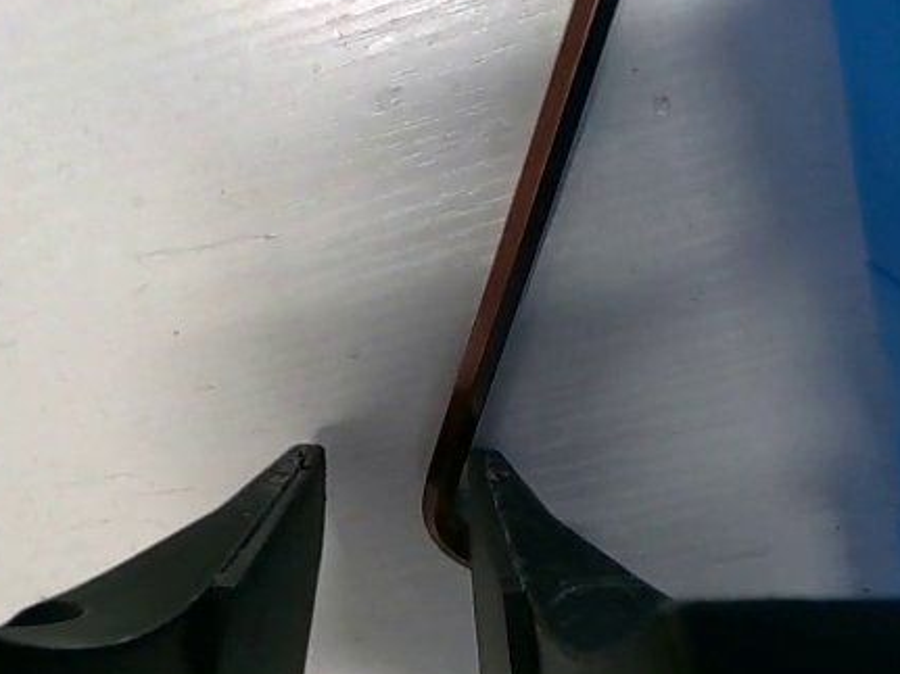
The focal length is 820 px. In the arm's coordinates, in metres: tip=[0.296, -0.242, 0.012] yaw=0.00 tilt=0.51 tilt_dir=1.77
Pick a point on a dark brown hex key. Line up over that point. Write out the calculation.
Dark brown hex key: at (487, 351)
Spot straight below the gripper: (395, 461)
Offset right in the image ≈ 0.017 m
Offset up in the image ≈ 0.023 m
Image right, in the arm's axes = (cos(yaw), sin(yaw)) = (cos(0.00), sin(0.00)) = (1.000, 0.000)
Image up, in the arm's axes = (-sin(yaw), cos(yaw)) = (0.000, 1.000)
Move = offset right * image right + offset up * image up = 0.017 * (1.000, 0.000) + 0.023 * (0.000, 1.000) = (0.017, 0.023) m
Goal = tip + move = (0.296, -0.242) + (0.017, 0.023) = (0.313, -0.219) m
Length of the move = sqrt(0.017^2 + 0.023^2) = 0.029 m
Already lined up (within 0.02 m)? 0.029 >= 0.02, so no
